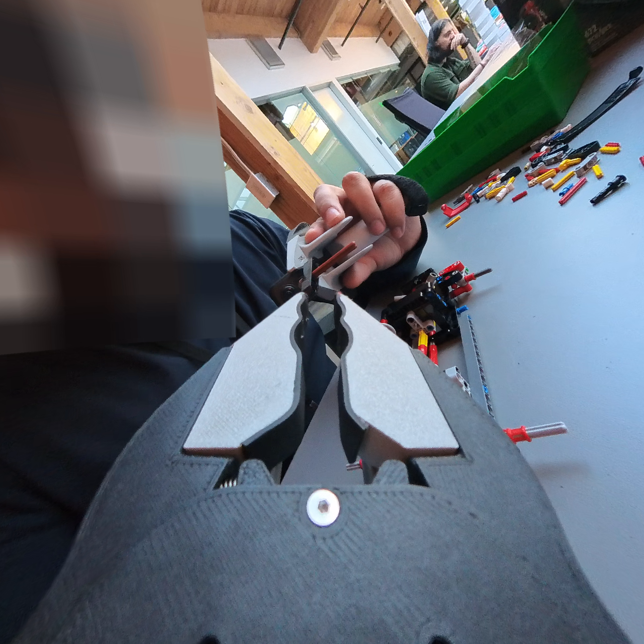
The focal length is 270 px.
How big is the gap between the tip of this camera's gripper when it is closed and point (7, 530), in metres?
0.313

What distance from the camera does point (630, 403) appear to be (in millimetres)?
121

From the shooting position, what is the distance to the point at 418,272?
1.300 ft

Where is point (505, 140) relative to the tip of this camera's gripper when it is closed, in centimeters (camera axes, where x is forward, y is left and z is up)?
(29.2, -30.2, 28.5)

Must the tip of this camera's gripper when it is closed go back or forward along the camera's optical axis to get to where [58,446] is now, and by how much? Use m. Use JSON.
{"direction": "forward", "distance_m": 0.086}

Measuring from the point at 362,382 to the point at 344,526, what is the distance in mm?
40

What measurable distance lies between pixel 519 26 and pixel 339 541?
0.806m

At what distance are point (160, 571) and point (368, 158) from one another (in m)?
5.241

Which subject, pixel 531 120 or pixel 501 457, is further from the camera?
pixel 531 120

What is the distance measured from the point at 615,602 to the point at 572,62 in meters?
0.666

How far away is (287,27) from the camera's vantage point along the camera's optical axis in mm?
3746

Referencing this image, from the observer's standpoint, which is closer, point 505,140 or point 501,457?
point 501,457

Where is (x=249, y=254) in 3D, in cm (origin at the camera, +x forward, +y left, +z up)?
(41.8, 11.2, 10.5)

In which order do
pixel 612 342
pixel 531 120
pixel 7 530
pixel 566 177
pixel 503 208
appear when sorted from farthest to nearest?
pixel 531 120 > pixel 503 208 > pixel 566 177 > pixel 7 530 > pixel 612 342

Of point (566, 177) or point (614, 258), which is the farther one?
point (566, 177)

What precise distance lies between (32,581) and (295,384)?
31.3 cm

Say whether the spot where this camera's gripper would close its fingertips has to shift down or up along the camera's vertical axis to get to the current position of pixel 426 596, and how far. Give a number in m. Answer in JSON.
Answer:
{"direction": "down", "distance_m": 0.055}

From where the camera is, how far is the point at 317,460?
0.259 m

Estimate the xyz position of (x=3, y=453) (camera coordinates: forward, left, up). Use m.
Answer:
(0.222, 0.262, -0.108)

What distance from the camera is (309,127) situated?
13.683 ft

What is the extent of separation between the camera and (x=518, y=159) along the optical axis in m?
0.418

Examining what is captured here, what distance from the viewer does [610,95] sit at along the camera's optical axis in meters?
0.343

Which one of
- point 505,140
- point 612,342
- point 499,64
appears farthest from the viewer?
point 499,64

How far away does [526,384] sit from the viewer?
162mm

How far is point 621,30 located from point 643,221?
561 millimetres

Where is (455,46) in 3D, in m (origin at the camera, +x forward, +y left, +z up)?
(2.637, -1.308, 2.686)

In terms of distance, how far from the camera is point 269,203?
1.053 meters
